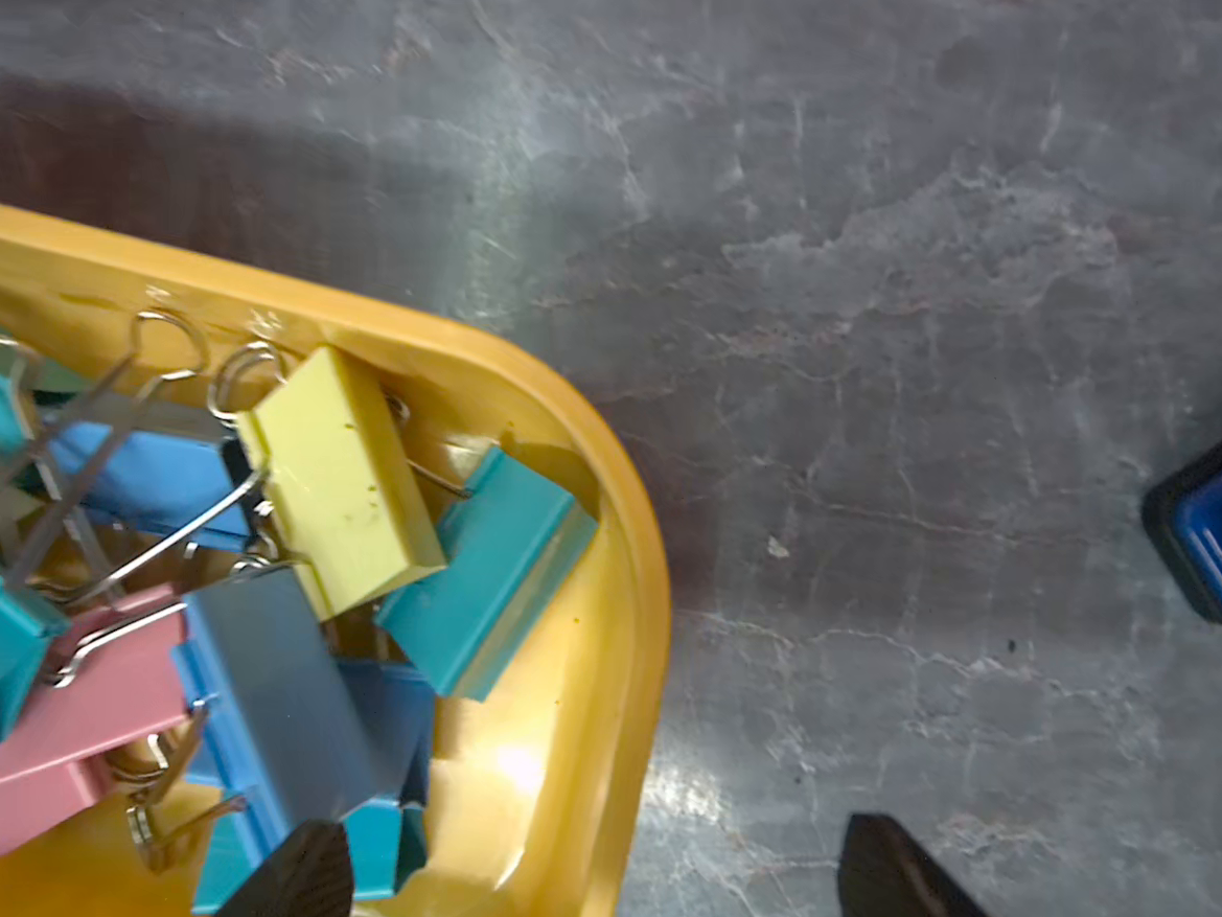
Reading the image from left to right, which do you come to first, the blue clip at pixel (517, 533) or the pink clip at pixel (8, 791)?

the pink clip

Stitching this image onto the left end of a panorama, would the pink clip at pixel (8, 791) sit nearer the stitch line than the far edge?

no

